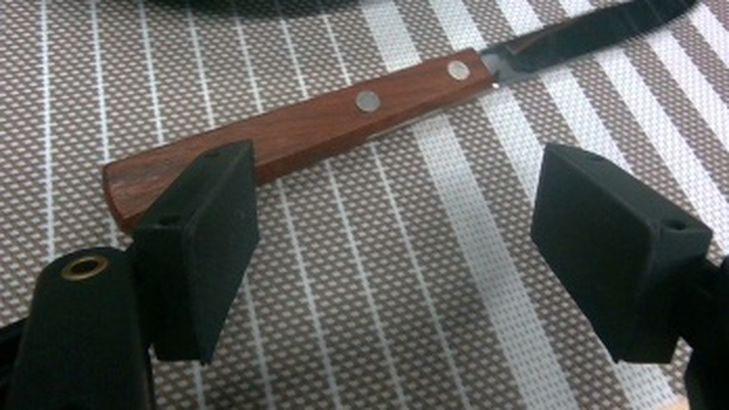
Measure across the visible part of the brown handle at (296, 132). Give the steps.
Physical span ~ 1.4 cm
Endpoints: (288, 108), (307, 163)
Apparent span = sqrt((307 - 288)**2 + (163 - 108)**2) = 58 px
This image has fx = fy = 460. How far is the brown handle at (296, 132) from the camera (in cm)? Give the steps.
Distance from the camera = focal length * physical span / apparent span = 460 * 1.4 / 58 = 11.1 cm
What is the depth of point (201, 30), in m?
0.129
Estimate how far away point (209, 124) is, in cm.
11.6
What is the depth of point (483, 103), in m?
0.130
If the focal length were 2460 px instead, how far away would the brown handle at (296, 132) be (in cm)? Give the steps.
Distance from the camera = focal length * physical span / apparent span = 2460 * 1.4 / 58 = 59.4 cm
